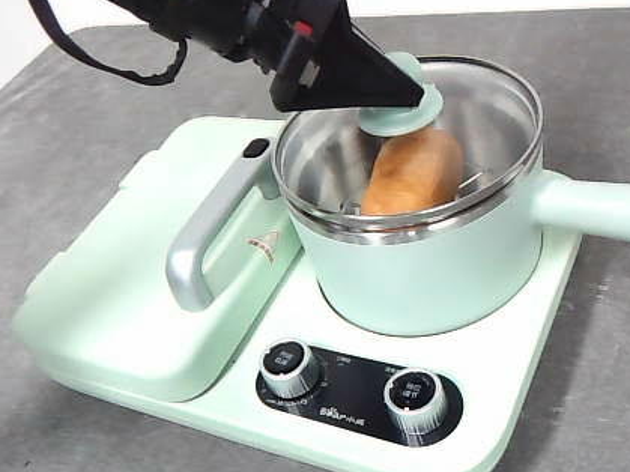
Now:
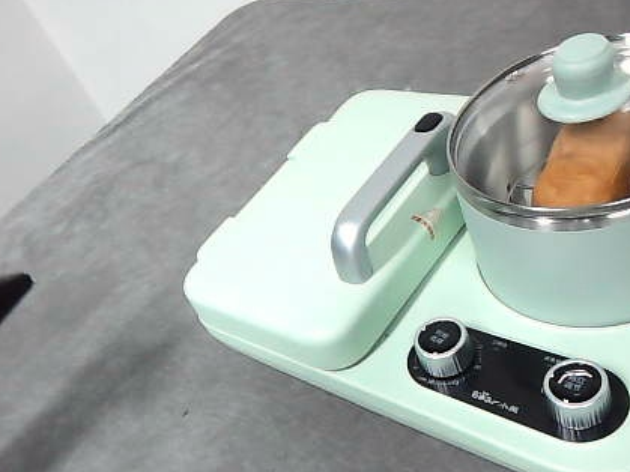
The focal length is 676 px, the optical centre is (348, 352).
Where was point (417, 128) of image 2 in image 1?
[245, 153]
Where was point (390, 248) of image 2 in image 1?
[229, 273]
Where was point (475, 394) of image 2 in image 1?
[323, 411]
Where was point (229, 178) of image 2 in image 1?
[62, 210]
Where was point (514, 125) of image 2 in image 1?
[340, 148]
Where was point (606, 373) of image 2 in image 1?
[439, 378]
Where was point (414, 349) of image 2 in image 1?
[261, 372]
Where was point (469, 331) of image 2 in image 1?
[313, 349]
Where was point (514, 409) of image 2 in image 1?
[361, 422]
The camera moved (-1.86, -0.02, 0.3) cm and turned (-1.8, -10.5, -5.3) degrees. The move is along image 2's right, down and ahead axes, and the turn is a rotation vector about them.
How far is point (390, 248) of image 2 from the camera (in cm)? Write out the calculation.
Same point in image 1: (229, 273)
Lens distortion: small
With the camera's turn undone = (229, 273) rotated by (1.8, 10.5, 5.3) degrees = (362, 248)
Parallax in x = 362 − 390 = -28 px
Pixels from centre = 362 − 348 = 14 px
Depth = (focal length × move right − pixels from centre × move ahead) ÷ parallax = (676 × (-1.86) − 14 × 0.3) ÷ (-28) = (-1257.36 − 4.2) ÷ (-28) = -1261.56 ÷ (-28) = 45.1 cm
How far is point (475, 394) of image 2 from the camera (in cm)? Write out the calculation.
Same point in image 1: (323, 411)
Lens distortion: small
With the camera's turn undone = (323, 411) rotated by (1.8, 10.5, 5.3) degrees = (443, 393)
Parallax in x = 443 − 475 = -32 px
Pixels from centre = 443 − 348 = 95 px
Depth = (focal length × move right − pixels from centre × move ahead) ÷ parallax = (676 × (-1.86) − 95 × 0.3) ÷ (-32) = (-1257.36 − 28.5) ÷ (-32) = -1285.86 ÷ (-32) = 40.2 cm
